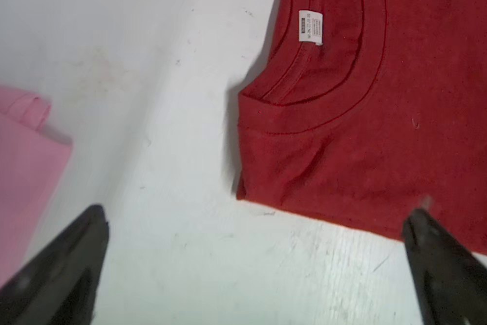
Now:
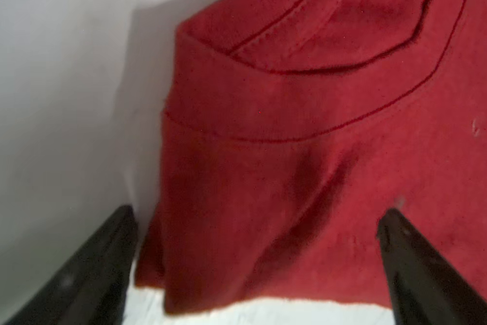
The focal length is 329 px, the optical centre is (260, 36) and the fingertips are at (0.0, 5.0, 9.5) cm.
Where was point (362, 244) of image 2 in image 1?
[342, 185]
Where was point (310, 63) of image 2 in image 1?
[296, 98]
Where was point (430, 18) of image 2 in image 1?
[357, 68]
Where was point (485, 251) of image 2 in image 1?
[449, 202]
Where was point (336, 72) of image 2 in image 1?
[309, 101]
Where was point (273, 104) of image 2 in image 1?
[281, 118]
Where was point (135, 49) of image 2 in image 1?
[228, 102]
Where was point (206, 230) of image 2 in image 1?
[261, 173]
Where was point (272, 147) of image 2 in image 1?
[284, 136]
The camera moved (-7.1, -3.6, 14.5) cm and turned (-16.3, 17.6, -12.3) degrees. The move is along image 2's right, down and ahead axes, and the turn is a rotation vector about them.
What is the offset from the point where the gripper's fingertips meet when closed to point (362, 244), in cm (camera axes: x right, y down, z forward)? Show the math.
In image 1: (342, 185)
Lens distortion: small
Corrected for the turn = (342, 185) rotated by (16.3, -17.6, 12.3) degrees = (216, 83)
Parallax in y = 83 − 244 = -161 px
Pixels from centre = 83 − 36 = 47 px
Depth = (focal length × move down − pixels from centre × move ahead) / parallax = (329 × (-3.6) − 47 × 14.5) / (-161) = (-1184.4 − 681.5) / (-161) = -1865.9 / (-161) = 11.6 cm
Right of the camera ≈ 3.6 cm
Down from the camera ≈ 6.9 cm
Offset = (right, down, depth) − fingertips = (3.6, 6.9, 11.6) − (0.0, 5.0, 9.5) = (3.6, 1.9, 2.1) cm
Would the fingertips close on that exact spot? no
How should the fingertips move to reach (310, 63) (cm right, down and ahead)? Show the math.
In image 1: (296, 98)
Lens distortion: small
Corrected for the turn = (296, 98) rotated by (16.3, -17.6, 12.3) degrees = (190, -1)
Parallax in x = 190 − 310 = -120 px
Pixels from centre = 190 − 260 = -70 px
Depth = (focal length × move right − pixels from centre × move ahead) / parallax = (329 × (-7.1) − (-70) × 14.5) / (-120) = (-2335.9 − (-1015)) / (-120) = -1320.9 / (-120) = 11.0 cm
Right of the camera = (x − centre x) × depth / focal length = (310 − 260) × 11.0 / 329 = 1.7 cm
Down from the camera = (y − centre y) × depth / focal length = (63 − 36) × 11.0 / 329 = 0.9 cm
Offset = (right, down, depth) − fingertips = (1.7, 0.9, 11.0) − (0.0, 5.0, 9.5) = (1.7, -4.1, 1.5) cm
Would the fingertips close on that exact spot? no
